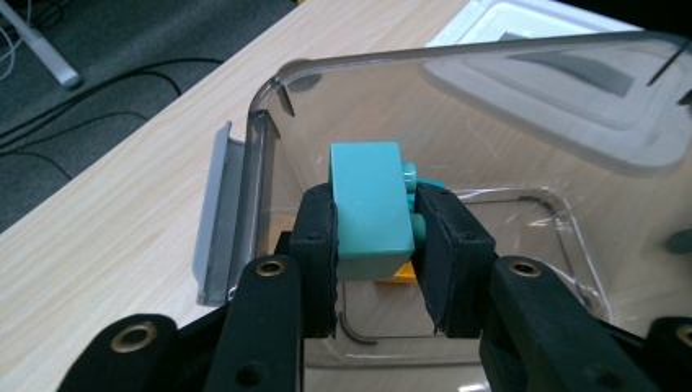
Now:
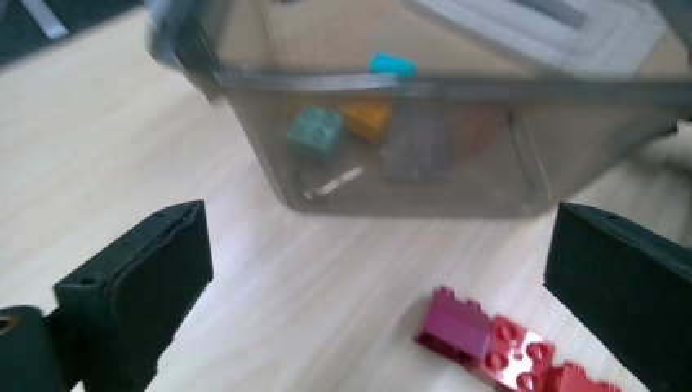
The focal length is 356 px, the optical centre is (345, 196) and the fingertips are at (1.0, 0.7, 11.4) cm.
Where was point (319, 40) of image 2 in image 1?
[342, 134]
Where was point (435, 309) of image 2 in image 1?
out of view
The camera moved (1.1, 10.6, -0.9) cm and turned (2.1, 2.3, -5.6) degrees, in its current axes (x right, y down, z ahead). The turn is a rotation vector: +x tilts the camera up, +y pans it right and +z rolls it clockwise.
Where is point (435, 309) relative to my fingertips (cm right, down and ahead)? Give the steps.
Match in image 1: out of view, so can't triangulate
Estimated depth: about 17.9 cm
Right of the camera = (x - centre x) * depth / focal length = (435 - 345) * 17.9 / 356 = 4.5 cm
Down from the camera = (y - centre y) * depth / focal length = (309 - 196) * 17.9 / 356 = 5.7 cm
Offset = (right, down, depth) - fingertips = (4.5, 5.7, 17.9) - (1.0, 0.7, 11.4) = (3.5, 5.0, 6.5) cm
Is that point where the fingertips would close? no
